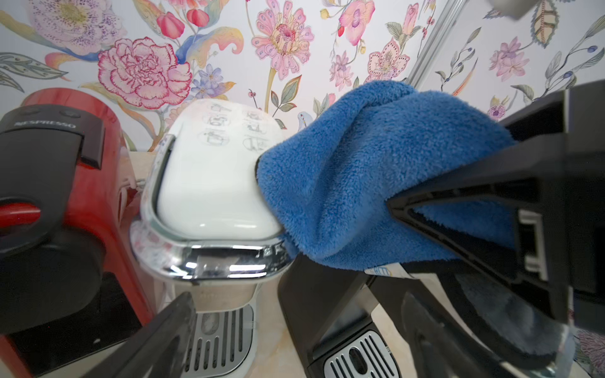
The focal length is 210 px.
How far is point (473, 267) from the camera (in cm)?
9.6
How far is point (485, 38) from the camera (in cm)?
57.8
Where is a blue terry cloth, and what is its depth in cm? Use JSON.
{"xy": [391, 137], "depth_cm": 10.4}
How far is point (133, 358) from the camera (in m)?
0.060
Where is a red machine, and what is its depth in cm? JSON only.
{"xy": [66, 167], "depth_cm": 14.7}
